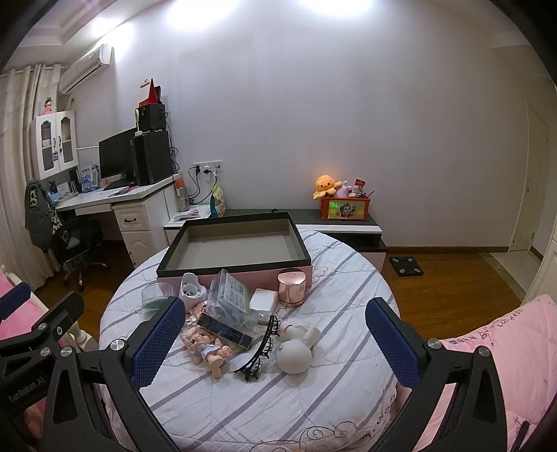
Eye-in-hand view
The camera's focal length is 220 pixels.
Query: What's the rose-gold jar's width, in millimetres? Digits only.
Result: 45
Query: From the camera, how far is the round striped table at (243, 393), in millimetres? Digits only.
Result: 208
Query: What is the distance between the camera and the rose-gold jar, in millimetres? Digits only.
Result: 328
Query: Quick one: depth of the small doll, in millimetres? Digits only.
Result: 240
Query: Which lies at a shorter distance from the camera: the black hair clip or the orange plush?
Result: black hair clip
